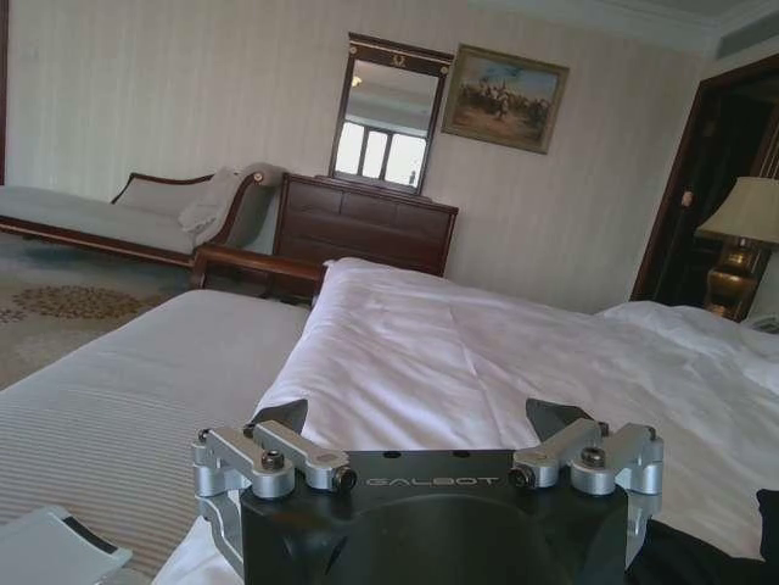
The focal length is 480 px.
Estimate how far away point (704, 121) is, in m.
3.338
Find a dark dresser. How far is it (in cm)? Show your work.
Pixel: (331, 218)
Opposite edges: (279, 213), (449, 239)
Apparent size = √((449 − 279)² + (239 − 213)²) = 172 px
Physical size ≈ 111.6 cm
Distance from the camera = focal length × physical size ÷ apparent size = 480 × 111.6 ÷ 172 = 311.4 cm
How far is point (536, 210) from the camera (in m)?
3.597
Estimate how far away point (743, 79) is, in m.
2.995
